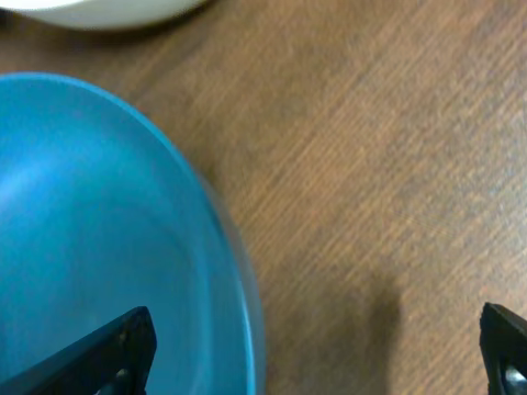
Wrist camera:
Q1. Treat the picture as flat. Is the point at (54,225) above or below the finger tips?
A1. The point at (54,225) appears above the finger tips in the picture.

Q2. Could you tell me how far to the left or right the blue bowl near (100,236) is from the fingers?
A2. The left/right displacement of the blue bowl near (100,236) relative to the tool tip is 10.0 cm to the left.

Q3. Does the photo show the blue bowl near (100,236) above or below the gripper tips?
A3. In the photo, the blue bowl near (100,236) is above the gripper tips.

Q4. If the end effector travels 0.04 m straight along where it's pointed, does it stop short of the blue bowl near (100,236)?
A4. Yes

